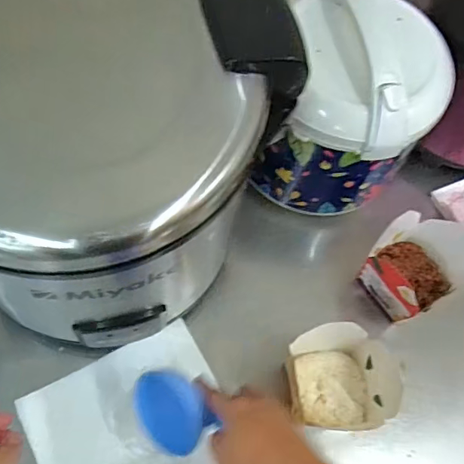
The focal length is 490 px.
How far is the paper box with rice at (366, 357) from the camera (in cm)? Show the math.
Edges: (286, 374), (401, 374)
Physical size ≈ 15.3 cm
Size in pixels = 401 − 286 = 115 px
Distance from the camera = focal length × physical size / size in pixels = 490 × 15.3 / 115 = 65.2 cm
